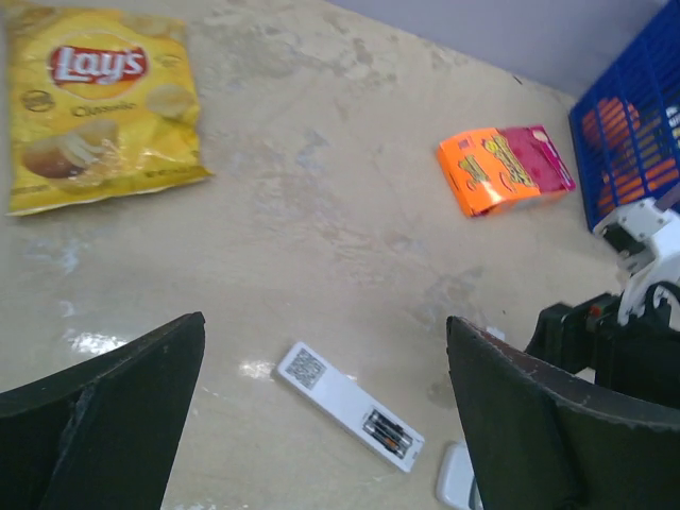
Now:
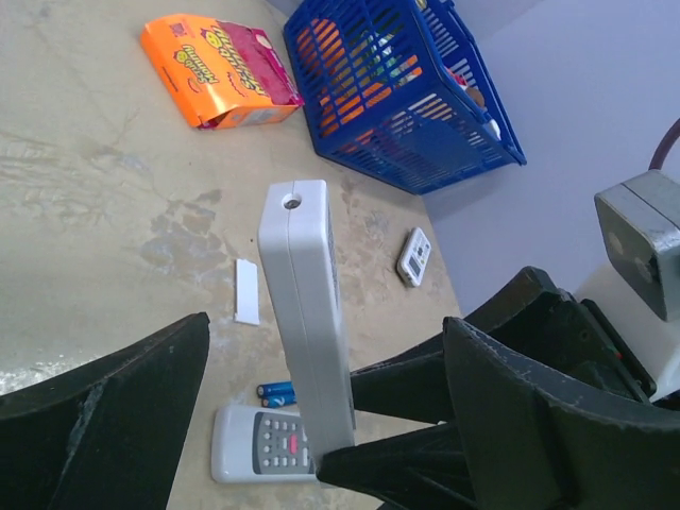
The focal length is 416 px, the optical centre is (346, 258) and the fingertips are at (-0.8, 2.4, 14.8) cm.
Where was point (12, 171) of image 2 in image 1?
[348, 254]
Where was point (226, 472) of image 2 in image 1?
[447, 497]
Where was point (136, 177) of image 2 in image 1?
[418, 257]
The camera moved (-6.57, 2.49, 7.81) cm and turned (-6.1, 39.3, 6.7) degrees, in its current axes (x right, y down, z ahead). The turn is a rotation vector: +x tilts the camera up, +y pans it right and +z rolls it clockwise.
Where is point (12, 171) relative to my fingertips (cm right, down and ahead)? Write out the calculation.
In image 1: (348, 254)
Lens distortion: small
With the camera's turn undone = (348, 254) rotated by (6.1, -39.3, -6.7) degrees = (4, 220)
Parallax in y = 220 - 171 = 49 px
Pixels from centre = 220 - 258 = -38 px
Depth = (focal length × move down - pixels from centre × move ahead) / parallax = (416 × 2.49 - (-38) × 7.81) / 49 = (1035.84 - (-296.78)) / 49 = 1332.62 / 49 = 27.2 cm
Right of the camera ≈ -22.2 cm
Down from the camera ≈ -5.8 cm
From the fingertips = (right, down, depth) - fingertips = (-22.2, -5.8, 27.2) - (-0.8, 2.4, 14.8) = (-21.4, -8.2, 12.4) cm
Would closing now pinch that exact spot? no
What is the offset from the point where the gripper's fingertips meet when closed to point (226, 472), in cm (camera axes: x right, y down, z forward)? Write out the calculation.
In image 1: (447, 497)
Lens distortion: small
With the camera's turn undone = (447, 497) rotated by (6.1, -39.3, -6.7) degrees = (176, 455)
Parallax in x = 176 - 226 = -50 px
Pixels from centre = 176 - 346 = -170 px
Depth = (focal length × move right - pixels from centre × move ahead) / parallax = (416 × (-6.57) - (-170) × 7.81) / (-50) = (-2733.12 - (-1327.7)) / (-50) = -1405.42 / (-50) = 28.1 cm
Right of the camera ≈ -8.2 cm
Down from the camera ≈ 14.7 cm
From the fingertips = (right, down, depth) - fingertips = (-8.2, 14.7, 28.1) - (-0.8, 2.4, 14.8) = (-7.4, 12.3, 13.3) cm
Would closing now pinch that exact spot? no
